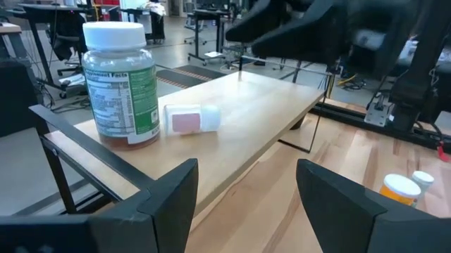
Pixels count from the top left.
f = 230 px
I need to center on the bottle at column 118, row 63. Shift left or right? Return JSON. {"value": "left"}
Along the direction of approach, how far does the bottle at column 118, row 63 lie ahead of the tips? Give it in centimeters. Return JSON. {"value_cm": 10.1}
